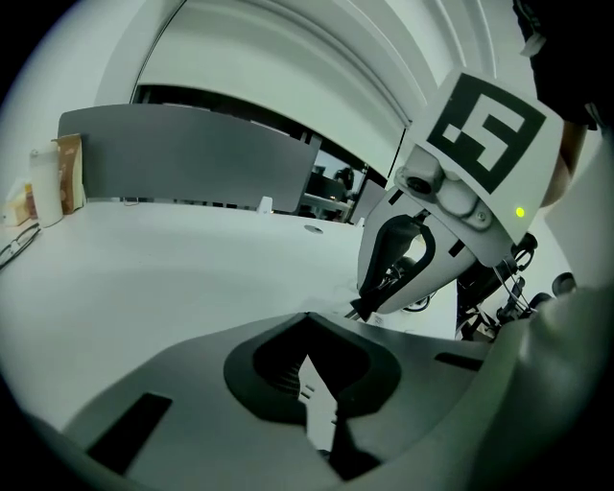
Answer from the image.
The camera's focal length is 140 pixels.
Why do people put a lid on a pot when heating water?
It keeps the heat in so the water boils faster.
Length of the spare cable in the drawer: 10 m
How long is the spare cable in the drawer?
10 m
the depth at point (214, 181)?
In this image, the depth of point (214, 181) is roughly 13.2 in.
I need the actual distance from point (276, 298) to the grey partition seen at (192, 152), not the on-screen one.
Between point (276, 298) and the grey partition seen at (192, 152), the distance is 15.4 in.
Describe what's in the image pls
A fisheye view over a white table with a grey divider behind it, a gripper in the foreground and another white gripper-like device with a black and white marker on the right.
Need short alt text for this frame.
Robot gripper over a white table
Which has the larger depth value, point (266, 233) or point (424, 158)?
Checking point (266, 233) against point (424, 158), the farther from the camera turns out to be point (266, 233).
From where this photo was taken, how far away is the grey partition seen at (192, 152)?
In this image, the depth of the grey partition seen at (192, 152) is roughly 10.5 in.
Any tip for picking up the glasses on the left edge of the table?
Grip gently, avoid the lenses
